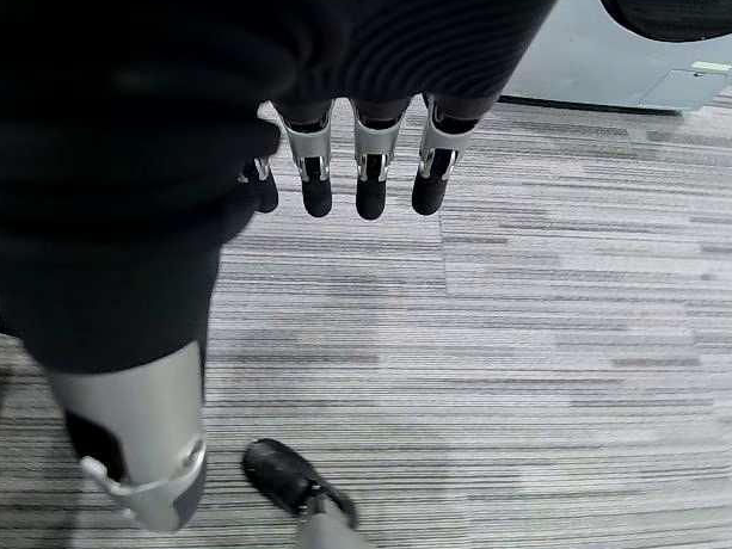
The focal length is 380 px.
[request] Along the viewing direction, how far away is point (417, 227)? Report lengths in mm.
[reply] 700 mm
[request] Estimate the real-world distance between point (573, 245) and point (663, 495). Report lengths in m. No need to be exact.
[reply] 0.42 m
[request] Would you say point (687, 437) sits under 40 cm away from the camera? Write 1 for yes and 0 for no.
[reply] 0
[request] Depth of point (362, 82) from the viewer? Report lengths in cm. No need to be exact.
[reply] 7 cm
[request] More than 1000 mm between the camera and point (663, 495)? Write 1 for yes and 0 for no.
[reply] 0
